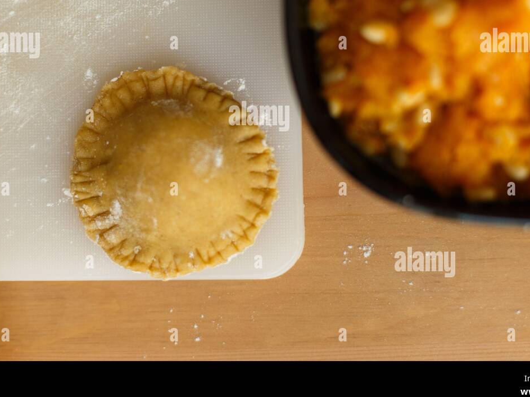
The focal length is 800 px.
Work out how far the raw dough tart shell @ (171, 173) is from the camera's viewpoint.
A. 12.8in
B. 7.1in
A. 12.8in

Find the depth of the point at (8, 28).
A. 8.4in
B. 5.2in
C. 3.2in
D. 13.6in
D. 13.6in

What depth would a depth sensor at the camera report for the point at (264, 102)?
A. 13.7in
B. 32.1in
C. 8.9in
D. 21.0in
A. 13.7in

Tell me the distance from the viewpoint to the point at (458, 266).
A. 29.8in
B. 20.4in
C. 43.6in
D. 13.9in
D. 13.9in

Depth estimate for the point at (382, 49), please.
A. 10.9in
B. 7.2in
A. 10.9in

